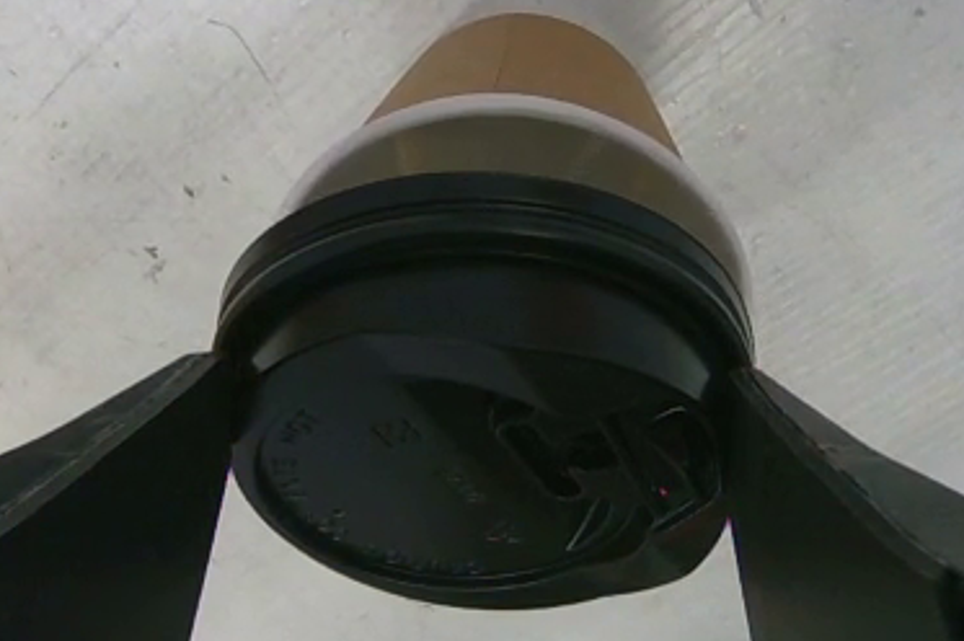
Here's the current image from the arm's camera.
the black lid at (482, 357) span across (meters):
0.068
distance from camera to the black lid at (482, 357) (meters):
0.131
